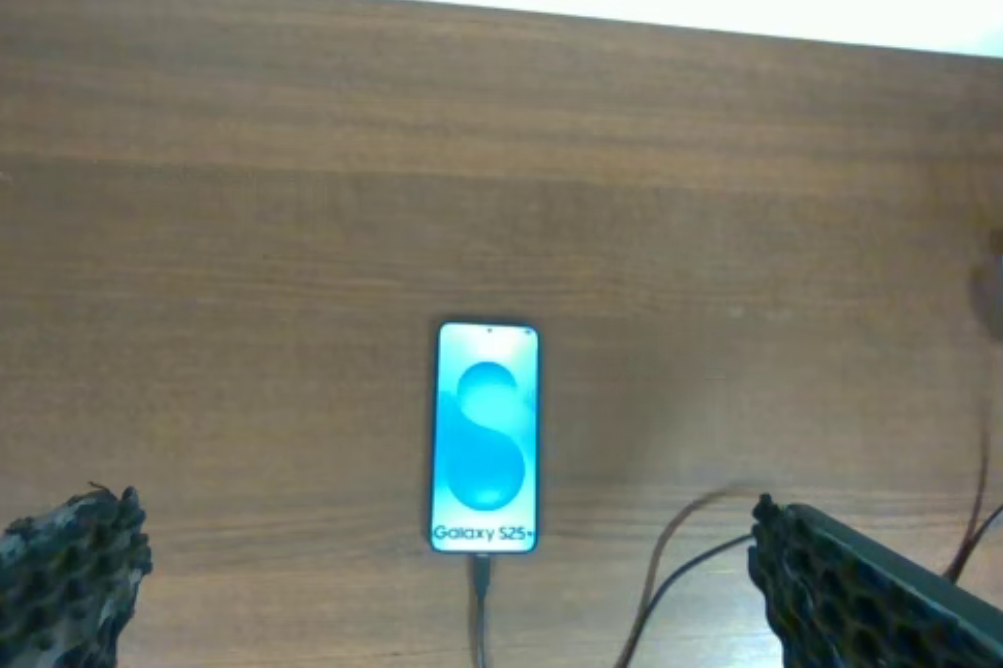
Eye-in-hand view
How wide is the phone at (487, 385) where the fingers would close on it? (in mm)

I'd estimate 74 millimetres.

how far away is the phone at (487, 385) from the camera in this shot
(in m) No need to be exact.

Somewhere near 0.48 metres.

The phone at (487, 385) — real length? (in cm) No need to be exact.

Best guess, 16 centimetres.

